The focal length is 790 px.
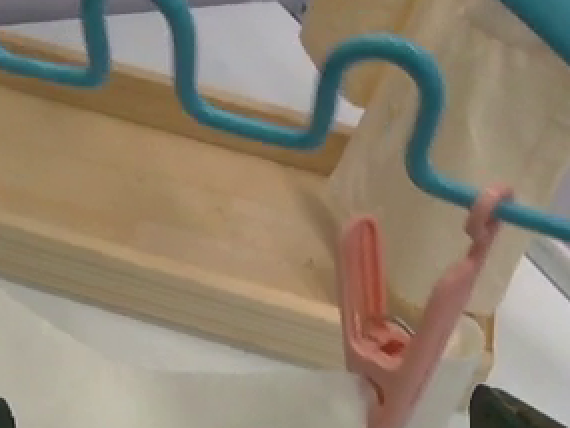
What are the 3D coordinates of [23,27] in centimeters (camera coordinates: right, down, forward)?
(-27.1, -19.2, 83.6)

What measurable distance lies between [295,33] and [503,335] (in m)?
0.466

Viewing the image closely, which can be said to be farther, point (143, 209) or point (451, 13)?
point (143, 209)

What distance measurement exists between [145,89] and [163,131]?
4.1 centimetres

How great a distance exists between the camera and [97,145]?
0.698m

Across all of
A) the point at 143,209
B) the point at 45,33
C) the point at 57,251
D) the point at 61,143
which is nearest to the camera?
the point at 57,251

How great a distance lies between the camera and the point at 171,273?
528 millimetres

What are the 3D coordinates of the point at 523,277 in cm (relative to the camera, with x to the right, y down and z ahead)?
(20.1, 5.4, 67.2)

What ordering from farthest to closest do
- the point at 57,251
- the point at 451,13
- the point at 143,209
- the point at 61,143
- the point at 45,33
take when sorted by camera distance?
the point at 45,33, the point at 61,143, the point at 143,209, the point at 57,251, the point at 451,13

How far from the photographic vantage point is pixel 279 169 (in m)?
0.721

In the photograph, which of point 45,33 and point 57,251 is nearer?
point 57,251

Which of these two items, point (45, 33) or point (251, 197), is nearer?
point (251, 197)

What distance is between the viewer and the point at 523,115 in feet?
1.496

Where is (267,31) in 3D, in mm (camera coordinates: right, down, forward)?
(-21, -205, 926)

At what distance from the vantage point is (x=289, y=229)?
0.658m

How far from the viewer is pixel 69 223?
0.615 metres

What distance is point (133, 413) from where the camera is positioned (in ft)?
0.775

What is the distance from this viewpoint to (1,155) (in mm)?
662

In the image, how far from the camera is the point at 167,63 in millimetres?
830

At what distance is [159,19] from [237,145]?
9.73 inches

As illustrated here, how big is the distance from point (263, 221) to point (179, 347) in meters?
0.155

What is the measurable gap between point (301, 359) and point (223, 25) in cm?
48.9

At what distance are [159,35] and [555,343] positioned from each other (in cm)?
51.9
